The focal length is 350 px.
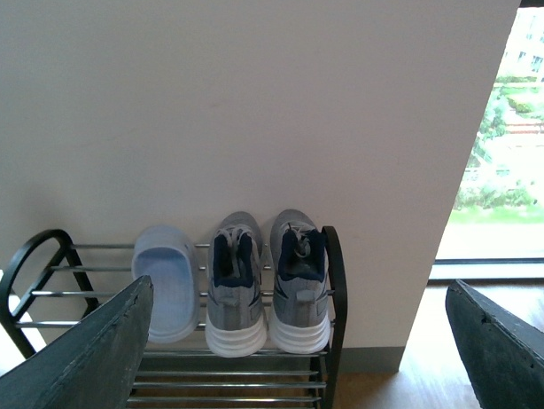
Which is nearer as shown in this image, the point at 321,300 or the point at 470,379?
the point at 470,379

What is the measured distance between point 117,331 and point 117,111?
52.7cm

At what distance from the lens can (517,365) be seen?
2.87 inches

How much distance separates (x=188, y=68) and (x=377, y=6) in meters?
0.272

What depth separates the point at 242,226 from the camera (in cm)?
53.0

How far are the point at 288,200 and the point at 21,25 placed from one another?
18.02 inches

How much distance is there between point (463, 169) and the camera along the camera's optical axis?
0.602m

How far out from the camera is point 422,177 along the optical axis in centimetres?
60.7

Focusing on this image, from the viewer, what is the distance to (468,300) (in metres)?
0.090

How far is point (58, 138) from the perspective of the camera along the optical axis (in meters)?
0.553

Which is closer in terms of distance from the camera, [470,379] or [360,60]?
[470,379]

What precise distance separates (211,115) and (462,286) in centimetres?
49.7

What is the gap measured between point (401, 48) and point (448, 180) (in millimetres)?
245

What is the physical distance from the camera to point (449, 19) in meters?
0.479

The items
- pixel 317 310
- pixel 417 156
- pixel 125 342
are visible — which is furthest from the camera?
pixel 417 156

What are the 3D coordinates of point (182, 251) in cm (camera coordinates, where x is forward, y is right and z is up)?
(53.2, -13.6, -7.1)

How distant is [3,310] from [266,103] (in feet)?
1.601

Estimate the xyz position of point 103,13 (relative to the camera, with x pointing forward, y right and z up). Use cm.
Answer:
(46.8, -22.5, 25.4)

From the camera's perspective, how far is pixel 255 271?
0.487 meters

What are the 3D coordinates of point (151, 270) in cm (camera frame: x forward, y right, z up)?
(52.0, -17.8, -9.7)

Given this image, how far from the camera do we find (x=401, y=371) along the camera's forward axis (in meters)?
0.899

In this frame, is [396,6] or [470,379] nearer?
[470,379]

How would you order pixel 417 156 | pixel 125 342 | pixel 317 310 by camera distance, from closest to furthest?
pixel 125 342 → pixel 317 310 → pixel 417 156
